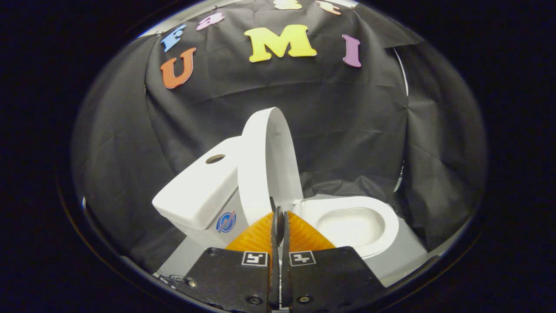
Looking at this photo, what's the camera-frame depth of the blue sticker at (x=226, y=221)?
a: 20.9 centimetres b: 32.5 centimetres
a: 20.9 centimetres

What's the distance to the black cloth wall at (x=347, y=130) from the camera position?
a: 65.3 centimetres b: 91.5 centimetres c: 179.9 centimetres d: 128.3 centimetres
b: 91.5 centimetres

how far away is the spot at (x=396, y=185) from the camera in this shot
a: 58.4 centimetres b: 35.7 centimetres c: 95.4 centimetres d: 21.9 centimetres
c: 95.4 centimetres

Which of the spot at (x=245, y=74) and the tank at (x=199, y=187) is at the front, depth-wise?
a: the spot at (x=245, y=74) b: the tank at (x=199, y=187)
b: the tank at (x=199, y=187)

